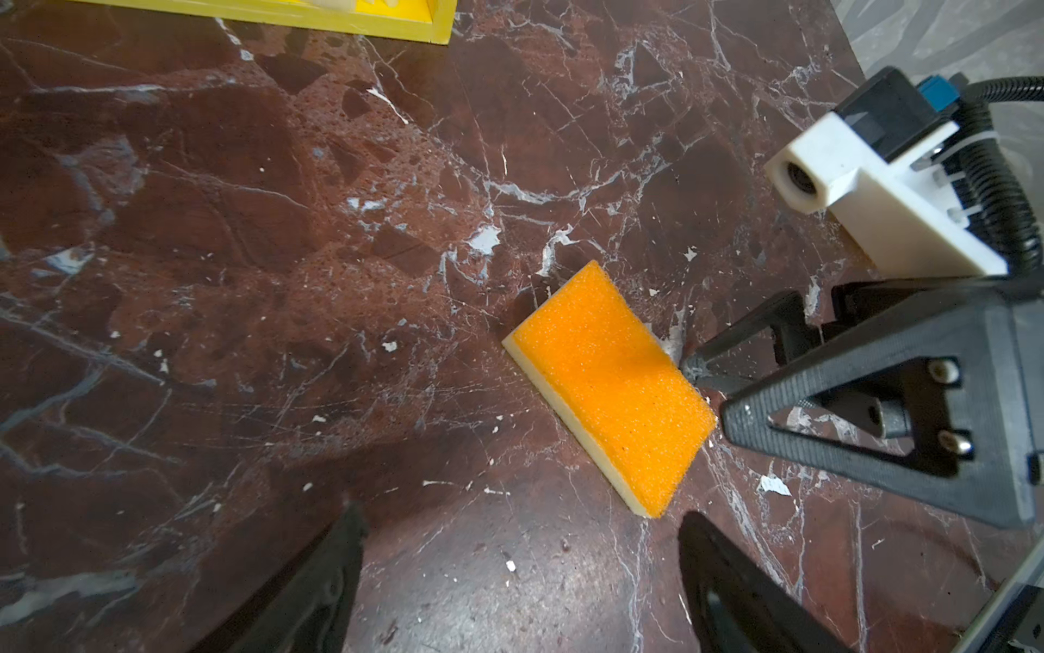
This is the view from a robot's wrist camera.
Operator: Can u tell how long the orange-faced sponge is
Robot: 0.115 metres.
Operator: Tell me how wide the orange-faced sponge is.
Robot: 0.071 metres.
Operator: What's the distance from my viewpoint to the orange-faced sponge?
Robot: 0.195 metres.
